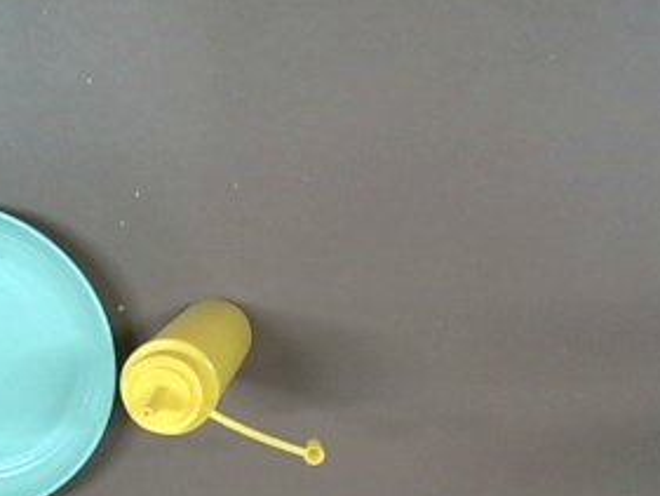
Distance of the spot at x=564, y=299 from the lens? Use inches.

22.3 in

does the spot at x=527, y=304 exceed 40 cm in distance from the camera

yes

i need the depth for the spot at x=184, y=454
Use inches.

23.1 in

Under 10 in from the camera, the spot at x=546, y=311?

no

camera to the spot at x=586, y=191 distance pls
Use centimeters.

55.8 cm

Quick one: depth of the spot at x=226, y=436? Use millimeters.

584 mm

